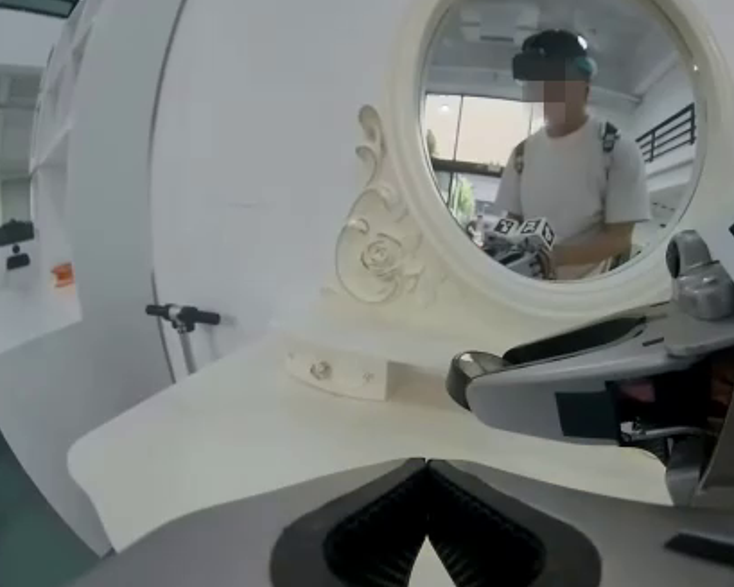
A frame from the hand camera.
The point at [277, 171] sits twenty inches from the camera.
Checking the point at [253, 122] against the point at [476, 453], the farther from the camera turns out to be the point at [253, 122].
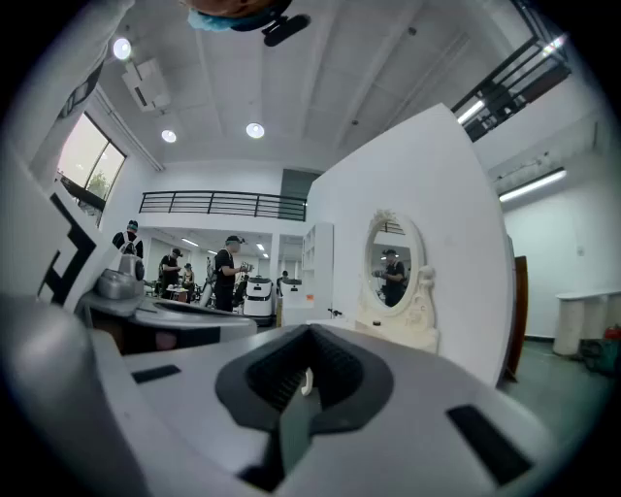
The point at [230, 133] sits one hundred forty-four inches from the camera.
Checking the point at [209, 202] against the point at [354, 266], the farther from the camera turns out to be the point at [209, 202].
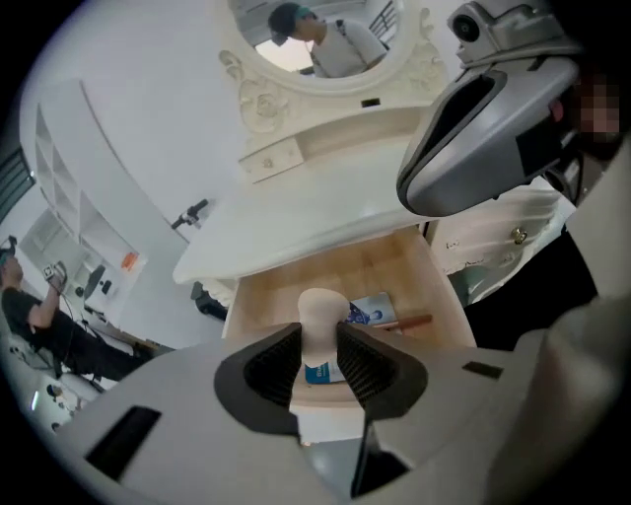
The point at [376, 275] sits ten inches from the camera.
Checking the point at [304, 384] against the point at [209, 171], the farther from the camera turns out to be the point at [209, 171].
